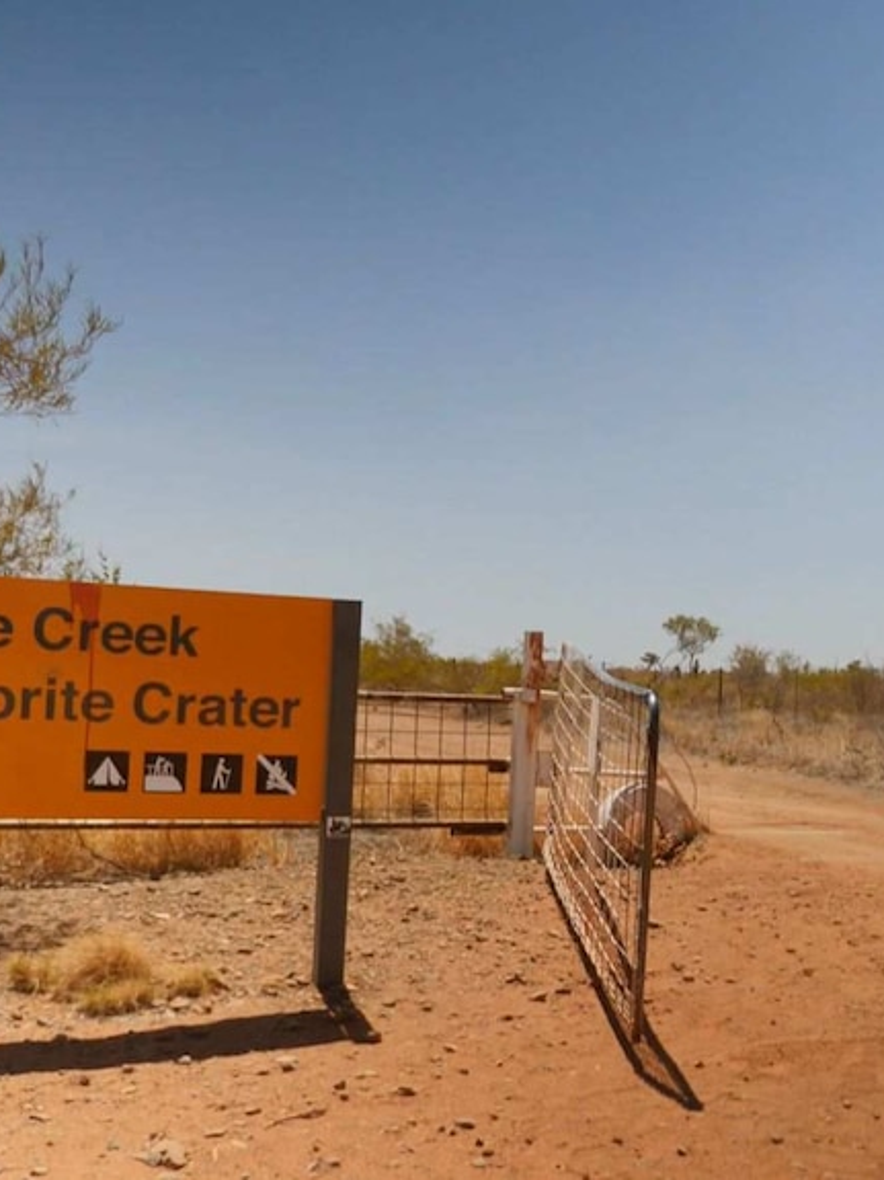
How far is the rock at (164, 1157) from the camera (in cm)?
435.9
